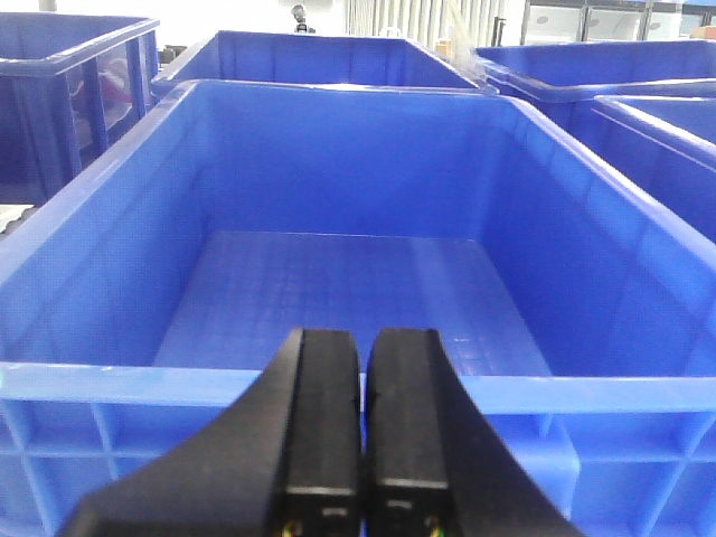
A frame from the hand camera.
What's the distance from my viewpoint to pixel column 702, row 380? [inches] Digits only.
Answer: 7.1
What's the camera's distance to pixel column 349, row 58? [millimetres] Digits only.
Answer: 886
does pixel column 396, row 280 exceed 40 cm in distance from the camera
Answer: yes
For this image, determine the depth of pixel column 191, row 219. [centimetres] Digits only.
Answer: 50.1
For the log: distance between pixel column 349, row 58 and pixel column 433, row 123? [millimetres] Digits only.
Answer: 393
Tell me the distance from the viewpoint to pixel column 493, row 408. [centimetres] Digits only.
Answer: 18.1
